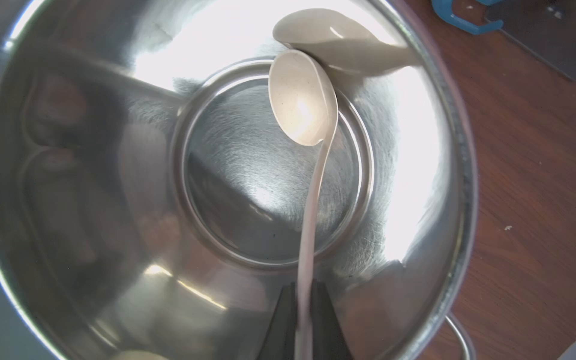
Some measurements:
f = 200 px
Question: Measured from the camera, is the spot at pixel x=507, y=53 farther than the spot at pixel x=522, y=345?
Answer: No.

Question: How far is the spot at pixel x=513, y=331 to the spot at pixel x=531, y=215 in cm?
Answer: Straight line: 17.8 cm.

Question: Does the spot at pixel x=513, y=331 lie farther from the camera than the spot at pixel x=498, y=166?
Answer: Yes.

